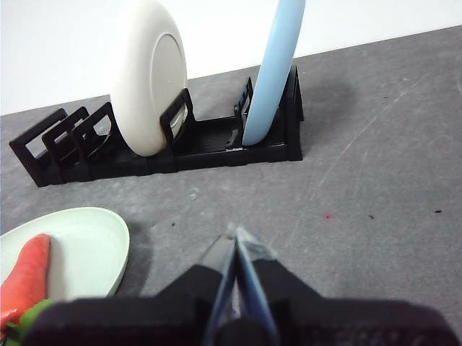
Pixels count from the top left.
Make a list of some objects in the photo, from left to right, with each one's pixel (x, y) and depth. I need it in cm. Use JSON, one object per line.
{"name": "red toy carrot", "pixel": [25, 286], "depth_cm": 26.9}
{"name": "black dish rack", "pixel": [63, 148], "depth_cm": 48.3}
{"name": "white plate", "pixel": [89, 249], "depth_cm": 34.0}
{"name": "white plate", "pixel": [149, 71], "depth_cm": 36.7}
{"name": "light blue plate", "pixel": [276, 63], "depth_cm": 30.3}

